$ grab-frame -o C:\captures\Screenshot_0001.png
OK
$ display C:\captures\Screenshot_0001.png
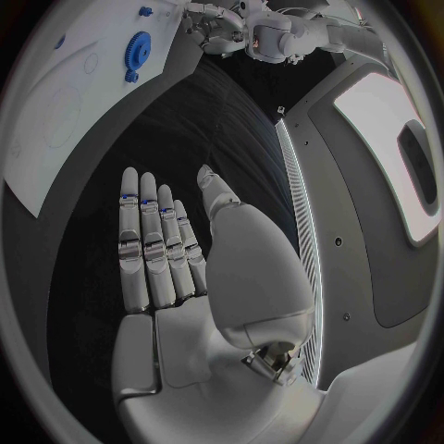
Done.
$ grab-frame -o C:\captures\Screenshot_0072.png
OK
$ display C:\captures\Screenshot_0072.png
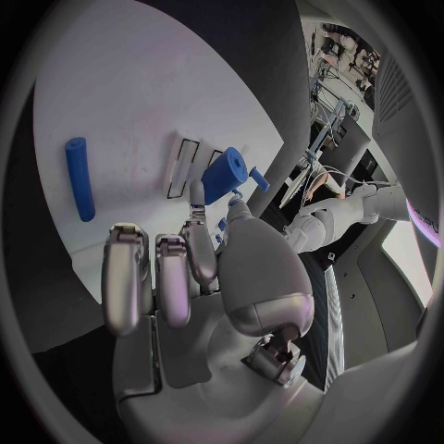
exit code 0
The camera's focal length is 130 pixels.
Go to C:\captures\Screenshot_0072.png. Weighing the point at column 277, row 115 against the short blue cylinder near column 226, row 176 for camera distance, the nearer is the short blue cylinder near column 226, row 176.
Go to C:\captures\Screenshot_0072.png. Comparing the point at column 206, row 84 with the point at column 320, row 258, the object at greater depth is the point at column 320, row 258.
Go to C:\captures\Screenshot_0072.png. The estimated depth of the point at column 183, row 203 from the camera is 7 inches.
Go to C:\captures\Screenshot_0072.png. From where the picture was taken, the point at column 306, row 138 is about 16 inches away.
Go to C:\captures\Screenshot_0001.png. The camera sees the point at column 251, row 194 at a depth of 41 inches.
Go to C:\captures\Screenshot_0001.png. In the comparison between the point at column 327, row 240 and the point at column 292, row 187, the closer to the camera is the point at column 327, row 240.
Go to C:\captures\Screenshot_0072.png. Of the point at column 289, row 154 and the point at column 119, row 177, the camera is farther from the point at column 289, row 154.
